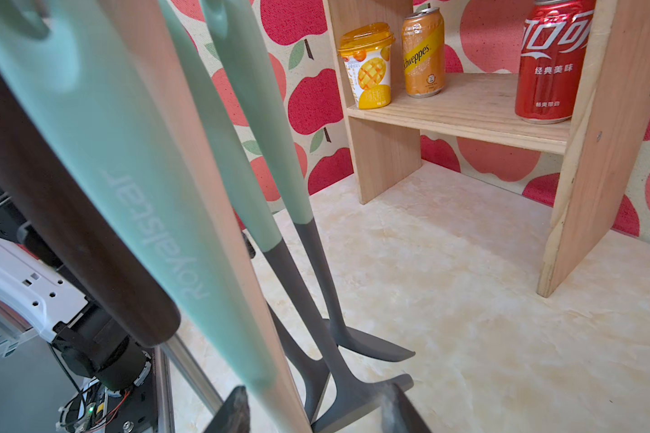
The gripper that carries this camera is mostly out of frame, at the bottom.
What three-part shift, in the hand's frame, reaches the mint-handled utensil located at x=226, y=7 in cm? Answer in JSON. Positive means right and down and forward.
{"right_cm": -2.7, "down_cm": -10.3, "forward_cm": 4.9}
